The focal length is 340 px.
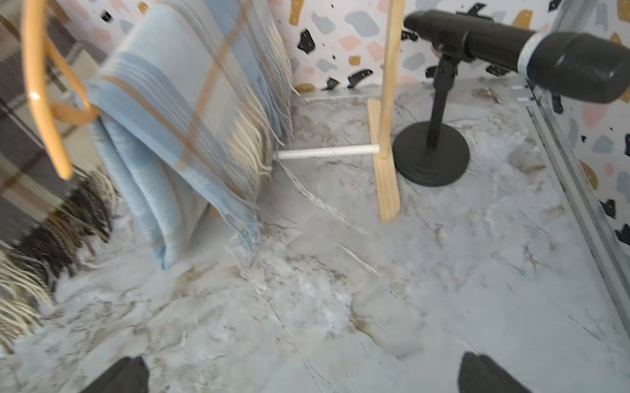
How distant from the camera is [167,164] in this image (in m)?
0.310

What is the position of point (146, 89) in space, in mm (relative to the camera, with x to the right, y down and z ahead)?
(-134, -79, 258)

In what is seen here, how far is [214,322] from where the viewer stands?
39.9 centimetres

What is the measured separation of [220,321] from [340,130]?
32.8 cm

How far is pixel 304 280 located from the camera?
43.1 cm

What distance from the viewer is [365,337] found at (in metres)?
0.390

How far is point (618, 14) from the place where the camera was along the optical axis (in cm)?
43.5

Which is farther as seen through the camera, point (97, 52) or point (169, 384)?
point (97, 52)

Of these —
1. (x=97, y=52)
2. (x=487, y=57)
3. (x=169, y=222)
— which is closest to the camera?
(x=487, y=57)

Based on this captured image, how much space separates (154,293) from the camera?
428mm

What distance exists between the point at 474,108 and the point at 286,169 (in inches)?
12.69

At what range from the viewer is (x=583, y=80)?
0.804 ft

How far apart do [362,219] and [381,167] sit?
3.23 inches

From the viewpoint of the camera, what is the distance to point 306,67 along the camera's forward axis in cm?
60.7

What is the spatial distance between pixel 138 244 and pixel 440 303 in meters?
0.405

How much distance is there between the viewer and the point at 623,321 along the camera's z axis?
38.1 cm

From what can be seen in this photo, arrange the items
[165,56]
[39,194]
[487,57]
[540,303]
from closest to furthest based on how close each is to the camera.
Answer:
[165,56] → [487,57] → [540,303] → [39,194]

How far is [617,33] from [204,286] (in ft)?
2.010

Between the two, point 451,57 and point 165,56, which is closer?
point 165,56

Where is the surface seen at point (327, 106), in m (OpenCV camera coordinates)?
(0.022, -0.151, 0.594)

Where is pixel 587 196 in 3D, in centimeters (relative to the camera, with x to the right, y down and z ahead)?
(37.9, 0.0, 47.9)

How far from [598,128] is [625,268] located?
0.182m

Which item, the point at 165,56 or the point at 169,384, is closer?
the point at 165,56
